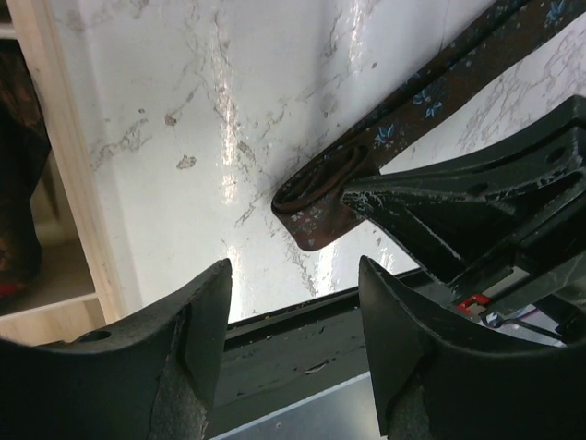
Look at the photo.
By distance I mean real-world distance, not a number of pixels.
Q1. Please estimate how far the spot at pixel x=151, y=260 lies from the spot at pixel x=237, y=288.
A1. The spot at pixel x=151, y=260 and the spot at pixel x=237, y=288 are 70 mm apart.

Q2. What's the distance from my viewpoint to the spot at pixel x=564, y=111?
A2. The spot at pixel x=564, y=111 appears at a camera distance of 148 mm.

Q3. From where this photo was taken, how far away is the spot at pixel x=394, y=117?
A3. Looking through the camera, the spot at pixel x=394, y=117 is about 237 mm away.

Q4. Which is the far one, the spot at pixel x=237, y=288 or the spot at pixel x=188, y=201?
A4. Checking the spot at pixel x=237, y=288 against the spot at pixel x=188, y=201, the farther from the camera turns out to be the spot at pixel x=237, y=288.

